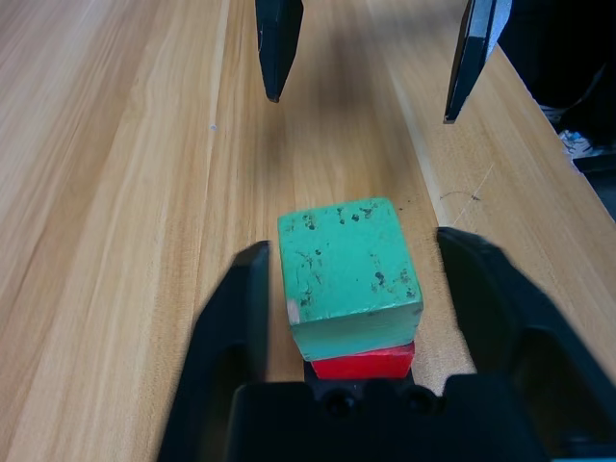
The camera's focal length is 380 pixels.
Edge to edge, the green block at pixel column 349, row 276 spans 4 centimeters.
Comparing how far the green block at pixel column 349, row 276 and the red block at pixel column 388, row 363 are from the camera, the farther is the red block.
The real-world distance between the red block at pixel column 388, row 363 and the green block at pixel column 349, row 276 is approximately 5 centimeters.
